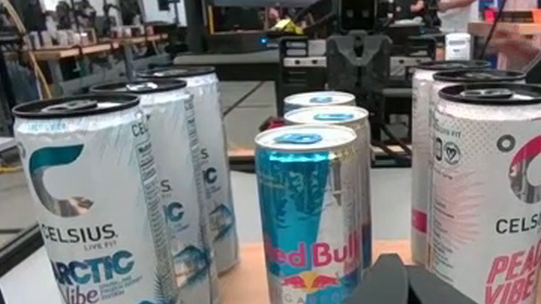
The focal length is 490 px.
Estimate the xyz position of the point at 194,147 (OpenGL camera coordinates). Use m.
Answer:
(-0.048, 0.002, -0.329)

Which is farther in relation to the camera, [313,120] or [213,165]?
[213,165]

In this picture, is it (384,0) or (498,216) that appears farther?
(384,0)

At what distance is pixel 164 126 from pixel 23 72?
451.3cm

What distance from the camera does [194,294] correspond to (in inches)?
13.23

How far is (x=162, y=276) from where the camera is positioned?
276 mm

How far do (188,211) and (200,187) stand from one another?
0.071ft

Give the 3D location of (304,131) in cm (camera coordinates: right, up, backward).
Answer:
(1.9, 1.1, -26.1)

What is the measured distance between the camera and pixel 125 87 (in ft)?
1.004

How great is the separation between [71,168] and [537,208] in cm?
21.8

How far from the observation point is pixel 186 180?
1.046ft

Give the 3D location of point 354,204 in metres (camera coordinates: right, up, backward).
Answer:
(0.044, -0.028, -0.252)

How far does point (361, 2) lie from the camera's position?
56.7 cm

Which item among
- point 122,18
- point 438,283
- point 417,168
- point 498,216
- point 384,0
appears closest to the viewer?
point 438,283

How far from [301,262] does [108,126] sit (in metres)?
0.112

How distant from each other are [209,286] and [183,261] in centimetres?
3.7

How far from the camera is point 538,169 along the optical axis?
0.691 feet

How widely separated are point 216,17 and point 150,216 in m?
1.469

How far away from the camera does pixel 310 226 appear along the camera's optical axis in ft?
0.791

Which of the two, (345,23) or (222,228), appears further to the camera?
(345,23)

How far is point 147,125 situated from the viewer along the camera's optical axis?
0.268m

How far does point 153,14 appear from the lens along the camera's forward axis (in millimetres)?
4913

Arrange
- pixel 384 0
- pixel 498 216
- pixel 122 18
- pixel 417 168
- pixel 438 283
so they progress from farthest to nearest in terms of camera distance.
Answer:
pixel 122 18 → pixel 384 0 → pixel 417 168 → pixel 498 216 → pixel 438 283
